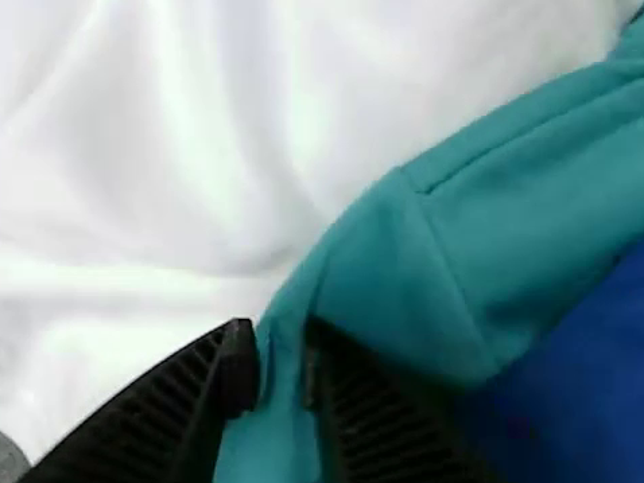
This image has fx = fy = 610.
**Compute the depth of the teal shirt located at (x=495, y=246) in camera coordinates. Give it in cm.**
13.1 centimeters

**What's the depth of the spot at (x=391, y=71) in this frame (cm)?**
14.3 centimeters

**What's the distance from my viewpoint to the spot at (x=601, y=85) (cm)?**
13.2 centimeters

